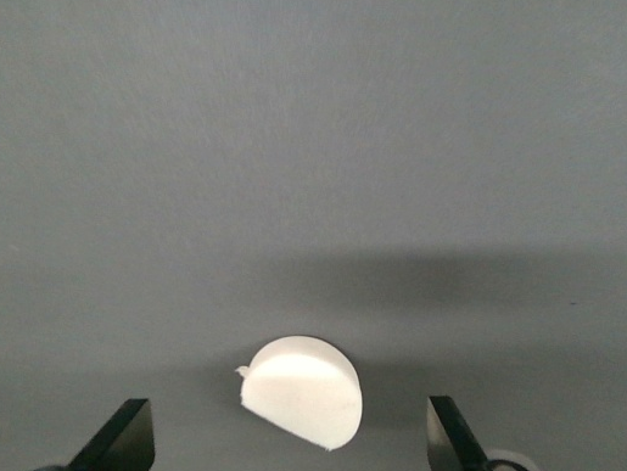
the point at x=201, y=320 depth value (centimetres): 26.5
the point at x=155, y=325 observed depth (centimetres): 26.6
viewer distance to the point at x=113, y=106 (centimetres): 24.8
the point at x=350, y=374 depth estimate (centimetres): 25.5
